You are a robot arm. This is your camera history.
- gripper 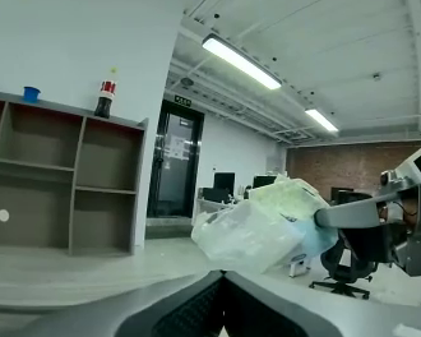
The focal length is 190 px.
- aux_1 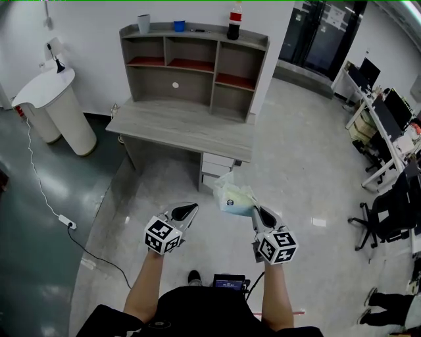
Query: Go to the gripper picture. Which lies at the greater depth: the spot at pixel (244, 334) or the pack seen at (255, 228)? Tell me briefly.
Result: The pack seen at (255, 228), I'd say.
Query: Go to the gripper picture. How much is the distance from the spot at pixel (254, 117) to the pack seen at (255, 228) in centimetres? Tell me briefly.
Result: Roughly 472.8 centimeters in a straight line.
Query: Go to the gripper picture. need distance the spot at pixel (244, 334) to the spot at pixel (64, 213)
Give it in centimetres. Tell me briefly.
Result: Estimated: 92.2 centimeters.
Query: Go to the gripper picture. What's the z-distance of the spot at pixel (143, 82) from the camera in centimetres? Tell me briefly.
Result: 93.8 centimeters from the camera.
